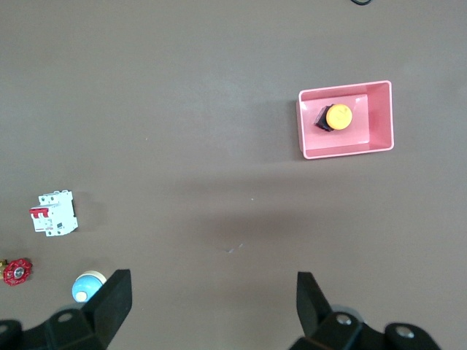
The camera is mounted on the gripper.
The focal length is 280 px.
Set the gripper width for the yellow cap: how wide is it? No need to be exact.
40 mm.
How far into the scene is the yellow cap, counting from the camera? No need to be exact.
437 mm.
